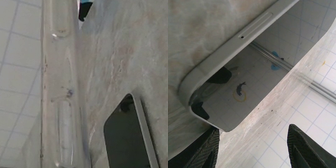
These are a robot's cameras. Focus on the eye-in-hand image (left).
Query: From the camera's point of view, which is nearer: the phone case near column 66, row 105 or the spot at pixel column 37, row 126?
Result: The phone case near column 66, row 105
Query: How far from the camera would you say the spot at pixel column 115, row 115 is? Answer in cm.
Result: 35.2 centimeters
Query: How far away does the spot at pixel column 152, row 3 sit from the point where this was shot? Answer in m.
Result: 0.338 meters
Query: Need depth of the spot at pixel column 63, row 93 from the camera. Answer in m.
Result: 0.093 meters
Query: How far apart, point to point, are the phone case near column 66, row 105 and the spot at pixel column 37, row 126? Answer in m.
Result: 0.630 meters
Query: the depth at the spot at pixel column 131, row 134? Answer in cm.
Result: 31.2 centimeters
